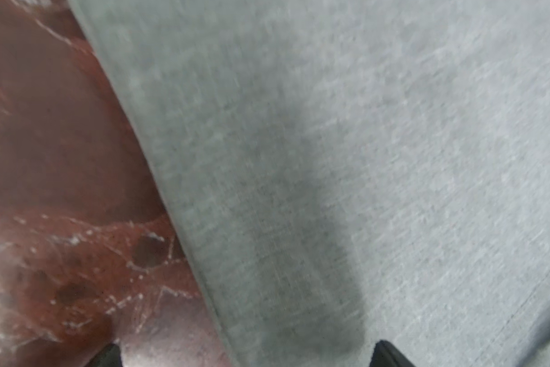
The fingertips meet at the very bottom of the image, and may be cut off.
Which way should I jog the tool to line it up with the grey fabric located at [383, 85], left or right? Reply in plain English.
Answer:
Right for the grey fabric located at [383, 85].
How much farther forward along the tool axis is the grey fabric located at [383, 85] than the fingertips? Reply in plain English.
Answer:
38 millimetres more.
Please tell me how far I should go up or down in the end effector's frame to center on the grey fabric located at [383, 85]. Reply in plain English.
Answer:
Just 70 millimetres up.
